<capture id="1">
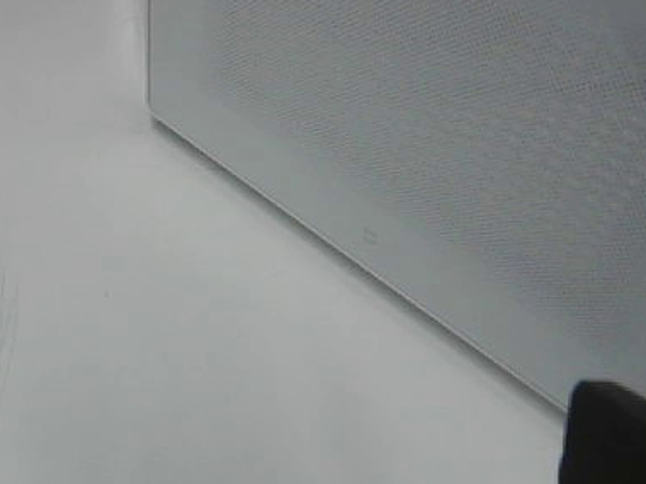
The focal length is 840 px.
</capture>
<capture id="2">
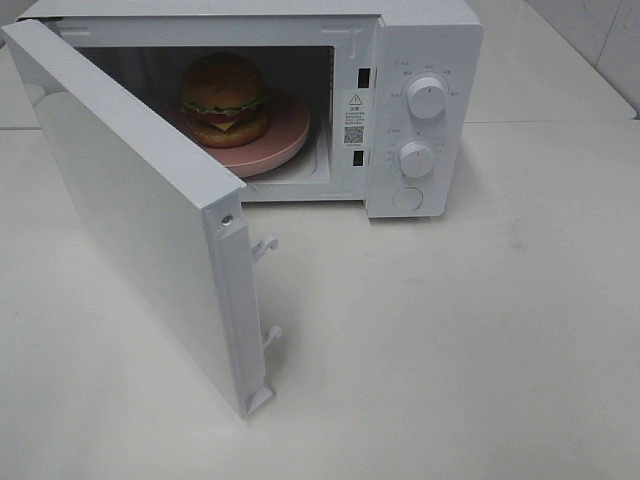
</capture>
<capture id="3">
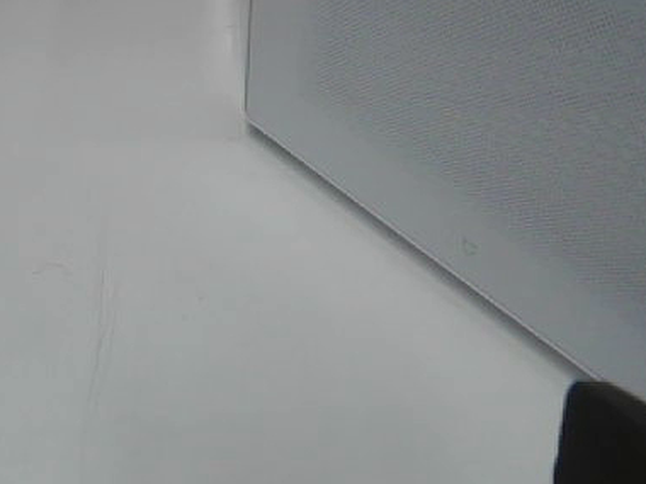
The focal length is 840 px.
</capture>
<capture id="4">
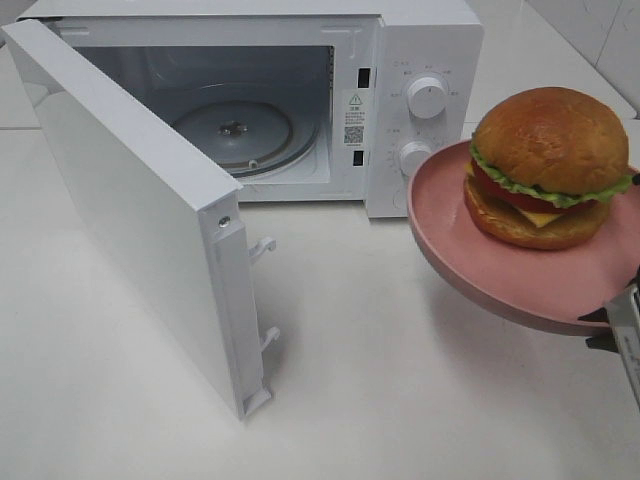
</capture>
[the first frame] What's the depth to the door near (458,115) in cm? Approximately 38.1cm
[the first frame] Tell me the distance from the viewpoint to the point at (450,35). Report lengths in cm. Approximately 36.1cm
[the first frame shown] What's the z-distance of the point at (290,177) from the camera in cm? Approximately 49.0cm
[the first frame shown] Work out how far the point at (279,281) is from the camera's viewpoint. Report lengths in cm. Approximately 48.3cm
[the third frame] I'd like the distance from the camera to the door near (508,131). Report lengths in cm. Approximately 40.0cm
